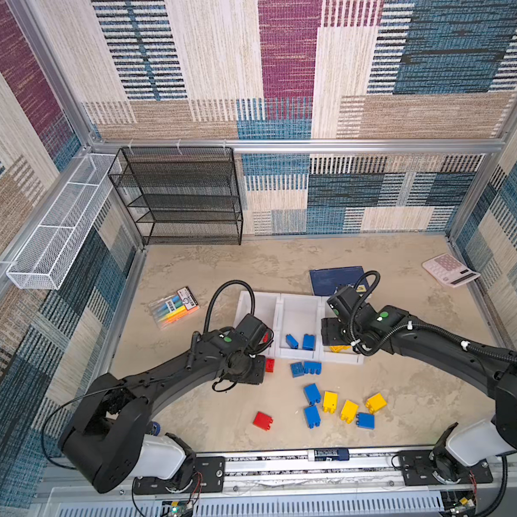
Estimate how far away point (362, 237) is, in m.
1.231
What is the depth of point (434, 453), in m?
0.693
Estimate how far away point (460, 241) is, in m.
1.224
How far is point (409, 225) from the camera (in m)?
1.241
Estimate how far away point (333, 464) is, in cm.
76.9
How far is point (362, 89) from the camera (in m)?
0.856
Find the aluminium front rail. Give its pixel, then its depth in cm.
(366, 476), 74.8 cm
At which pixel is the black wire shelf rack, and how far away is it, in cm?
(171, 194), 111.2 cm
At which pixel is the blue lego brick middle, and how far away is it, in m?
(311, 391), 0.856 m
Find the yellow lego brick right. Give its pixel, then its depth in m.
(376, 403), 0.828 m
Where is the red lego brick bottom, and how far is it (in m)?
(264, 421), 0.818 m
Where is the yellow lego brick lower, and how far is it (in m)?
(350, 409), 0.811 m
